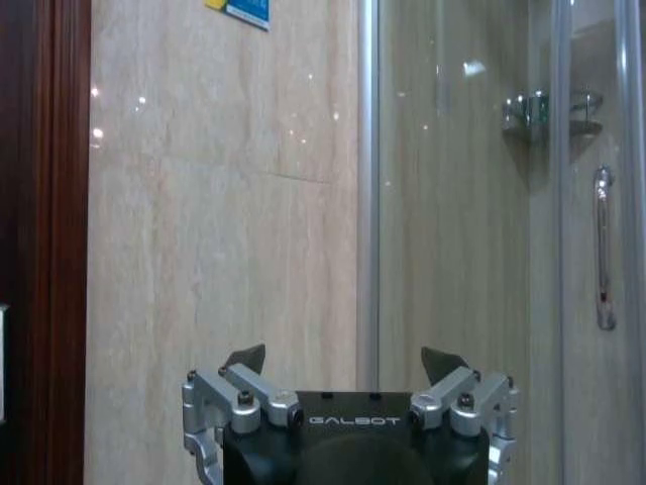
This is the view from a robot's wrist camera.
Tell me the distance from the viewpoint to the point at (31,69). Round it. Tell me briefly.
Relative to the camera, the point at (31,69) sits at a depth of 43 cm.
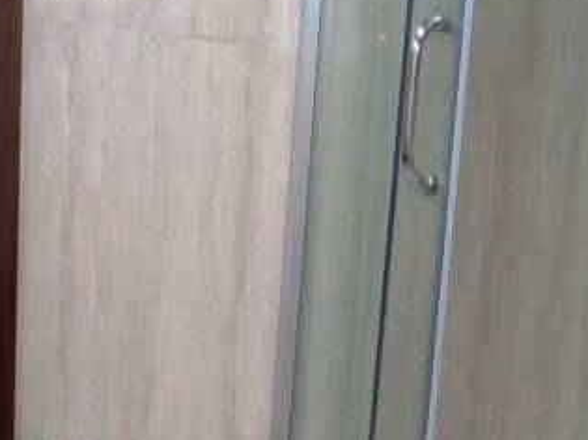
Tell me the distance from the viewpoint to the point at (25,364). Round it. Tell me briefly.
Relative to the camera, the point at (25,364) sits at a depth of 104 cm.
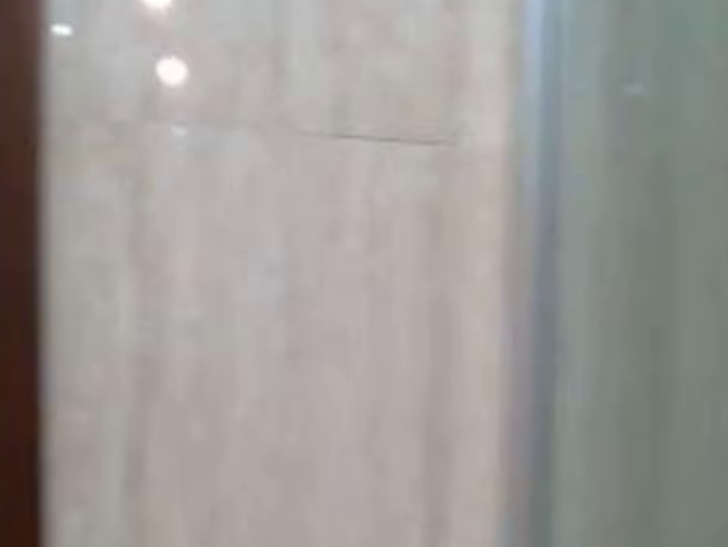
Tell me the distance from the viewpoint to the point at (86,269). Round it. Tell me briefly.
Relative to the camera, the point at (86,269) sits at a depth of 79 cm.
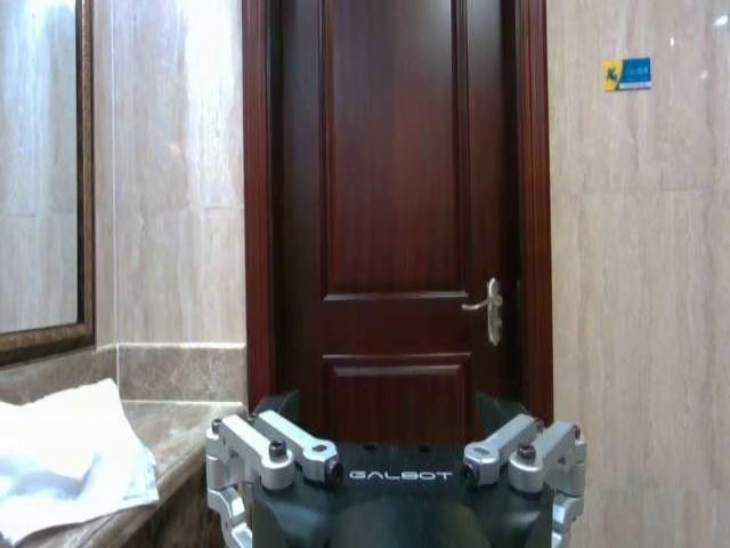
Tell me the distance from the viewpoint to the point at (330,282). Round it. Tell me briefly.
Relative to the camera, the point at (330,282) sits at a depth of 111 cm.
